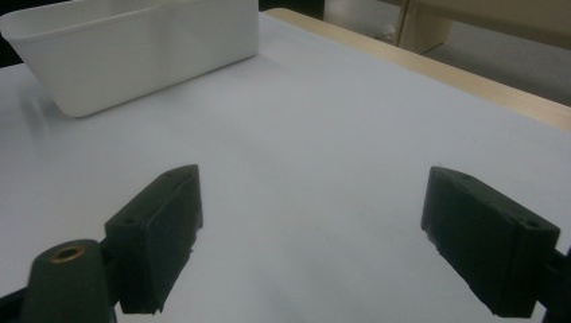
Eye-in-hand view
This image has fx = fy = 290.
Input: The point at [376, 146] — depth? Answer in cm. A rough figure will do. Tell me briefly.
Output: It's 28 cm away.
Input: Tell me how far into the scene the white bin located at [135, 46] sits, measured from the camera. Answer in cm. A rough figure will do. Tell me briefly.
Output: Close to 32 cm.
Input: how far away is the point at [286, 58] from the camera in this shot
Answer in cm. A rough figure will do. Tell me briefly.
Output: It's roughly 42 cm from the lens.
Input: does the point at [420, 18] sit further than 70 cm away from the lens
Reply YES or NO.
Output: YES
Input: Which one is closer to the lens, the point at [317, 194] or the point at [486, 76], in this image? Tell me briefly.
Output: The point at [317, 194] is closer.
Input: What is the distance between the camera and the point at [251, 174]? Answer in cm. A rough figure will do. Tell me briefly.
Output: Somewhere near 26 cm.
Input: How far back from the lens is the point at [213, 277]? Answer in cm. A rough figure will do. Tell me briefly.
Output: Close to 19 cm.
